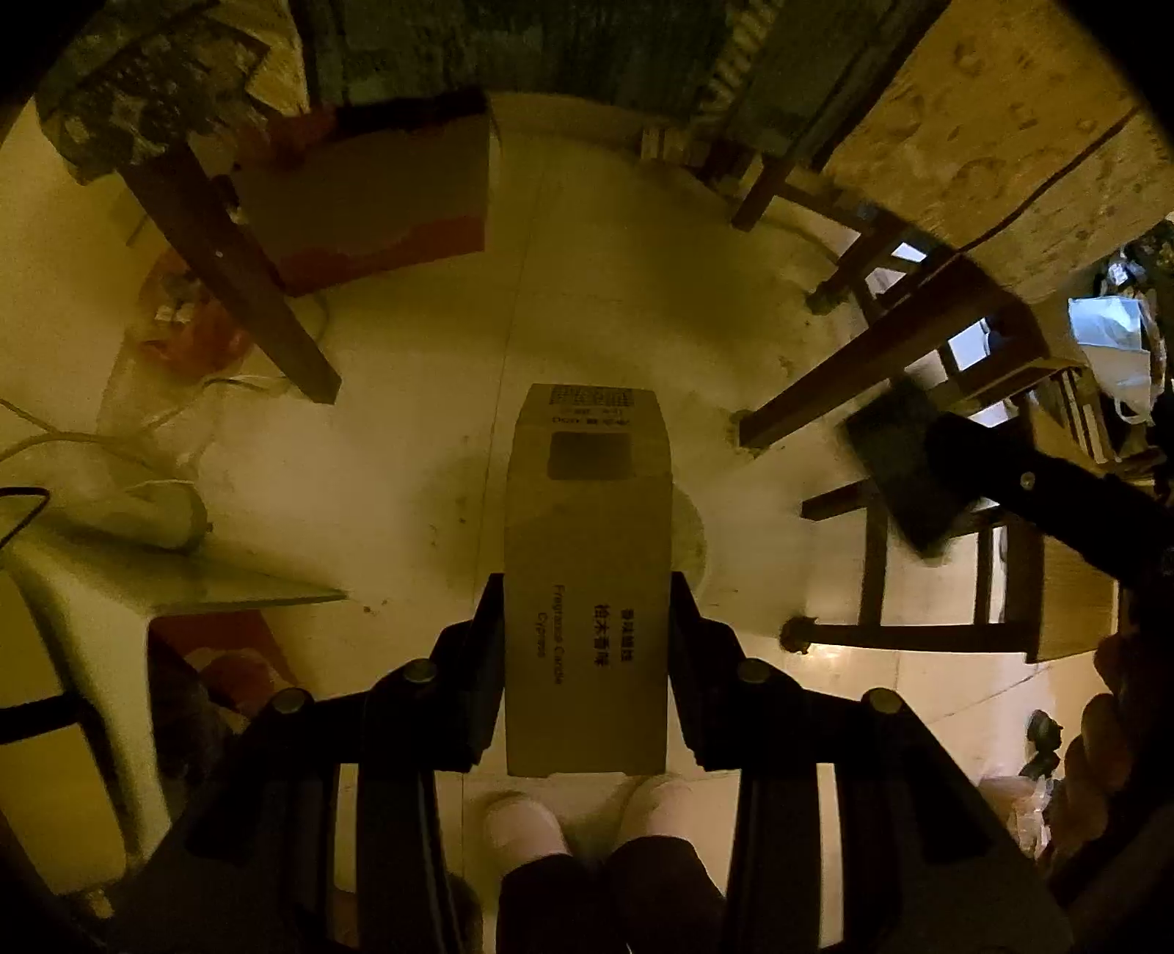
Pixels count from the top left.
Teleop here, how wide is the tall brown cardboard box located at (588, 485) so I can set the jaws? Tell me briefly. Just about 3.6 cm.
